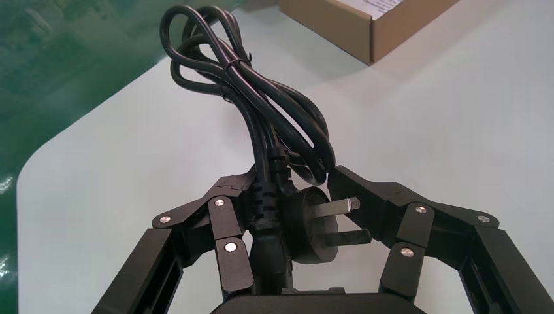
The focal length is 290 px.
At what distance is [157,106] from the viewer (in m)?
0.397

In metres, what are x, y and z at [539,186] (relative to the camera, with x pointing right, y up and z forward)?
(0.188, -0.018, 0.202)

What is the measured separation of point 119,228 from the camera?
30.4 cm

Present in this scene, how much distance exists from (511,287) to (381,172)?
0.565ft

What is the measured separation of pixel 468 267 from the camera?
0.101m

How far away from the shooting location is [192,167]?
31.6 centimetres

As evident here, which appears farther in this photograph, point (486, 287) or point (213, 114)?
point (213, 114)

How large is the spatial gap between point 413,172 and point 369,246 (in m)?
0.073

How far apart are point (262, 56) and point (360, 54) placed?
13.3 centimetres

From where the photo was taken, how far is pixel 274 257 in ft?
0.362

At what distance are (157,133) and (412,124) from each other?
29.8 centimetres

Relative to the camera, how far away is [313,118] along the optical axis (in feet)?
0.510

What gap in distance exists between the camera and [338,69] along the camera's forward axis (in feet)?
1.064

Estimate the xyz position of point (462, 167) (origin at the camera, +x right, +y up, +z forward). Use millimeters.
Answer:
(148, -6, 225)

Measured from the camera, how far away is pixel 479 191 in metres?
0.212

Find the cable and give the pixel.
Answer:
(260,110)

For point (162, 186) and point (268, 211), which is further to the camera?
point (162, 186)
